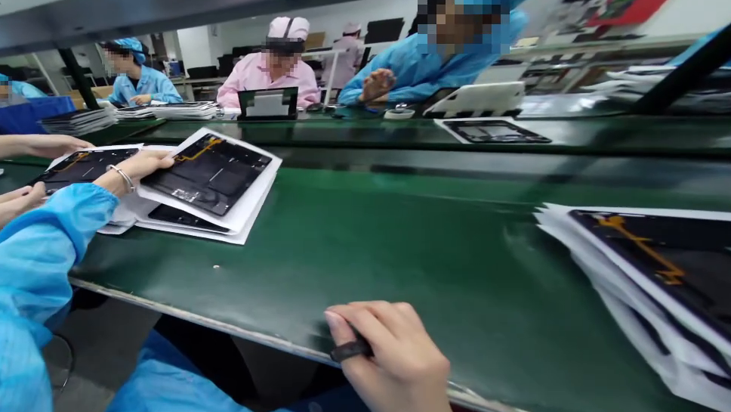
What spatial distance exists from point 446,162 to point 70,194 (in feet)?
5.06

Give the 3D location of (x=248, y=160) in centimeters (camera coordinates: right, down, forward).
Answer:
(-19.9, -12.3, 44.5)

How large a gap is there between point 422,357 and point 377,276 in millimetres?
147

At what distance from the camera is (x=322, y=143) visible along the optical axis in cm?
118.2

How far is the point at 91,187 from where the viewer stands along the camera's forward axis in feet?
0.59

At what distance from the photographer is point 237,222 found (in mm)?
333

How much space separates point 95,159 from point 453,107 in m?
1.12

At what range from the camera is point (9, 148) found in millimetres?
223

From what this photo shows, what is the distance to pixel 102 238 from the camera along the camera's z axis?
0.817 ft

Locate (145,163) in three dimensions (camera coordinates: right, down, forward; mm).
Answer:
(-280, -89, 255)

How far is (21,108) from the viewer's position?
18.45 inches

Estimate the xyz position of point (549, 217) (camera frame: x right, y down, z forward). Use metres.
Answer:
(0.223, 0.025, 0.530)

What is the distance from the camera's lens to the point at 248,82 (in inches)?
47.40

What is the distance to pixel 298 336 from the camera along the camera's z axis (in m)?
0.24

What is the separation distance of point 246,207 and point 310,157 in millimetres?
1363

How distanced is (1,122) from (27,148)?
0.84 m

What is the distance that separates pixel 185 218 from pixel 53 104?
1.31 meters

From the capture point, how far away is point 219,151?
1.367 feet
